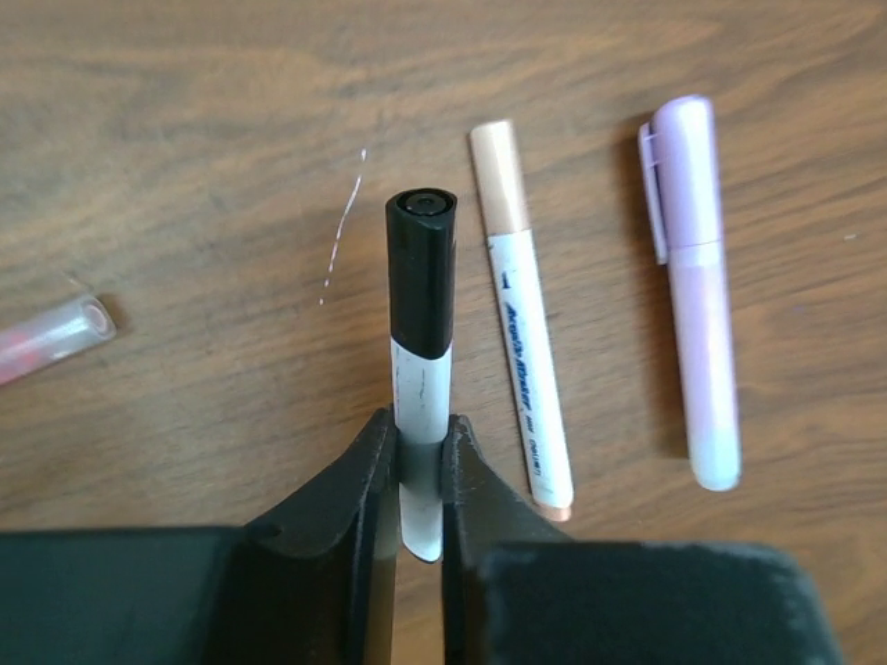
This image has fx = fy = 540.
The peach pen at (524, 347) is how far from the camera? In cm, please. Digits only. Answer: 16.0
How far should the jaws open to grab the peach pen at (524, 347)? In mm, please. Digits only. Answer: 13
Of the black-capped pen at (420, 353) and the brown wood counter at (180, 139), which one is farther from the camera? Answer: brown wood counter
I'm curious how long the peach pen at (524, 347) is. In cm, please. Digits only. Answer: 12.1
